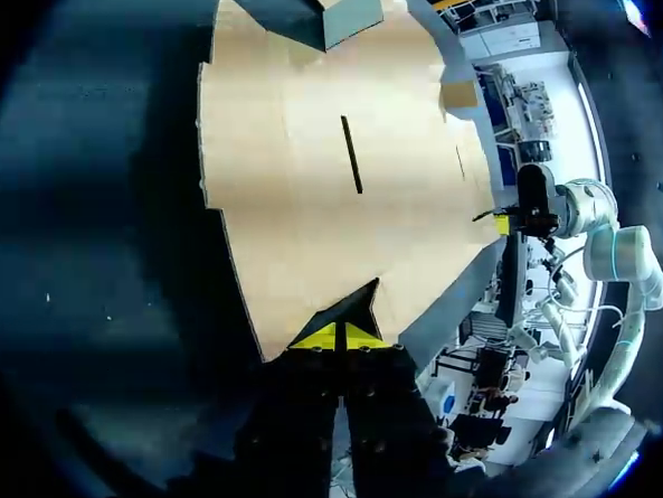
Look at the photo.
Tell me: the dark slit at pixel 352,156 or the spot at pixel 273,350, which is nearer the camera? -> spot at pixel 273,350
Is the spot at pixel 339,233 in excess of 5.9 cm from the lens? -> Yes
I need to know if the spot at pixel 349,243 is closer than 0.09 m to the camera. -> No
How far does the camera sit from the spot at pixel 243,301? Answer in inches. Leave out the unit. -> 3
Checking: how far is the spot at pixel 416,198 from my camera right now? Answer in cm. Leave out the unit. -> 16
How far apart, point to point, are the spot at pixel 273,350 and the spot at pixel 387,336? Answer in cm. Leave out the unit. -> 7
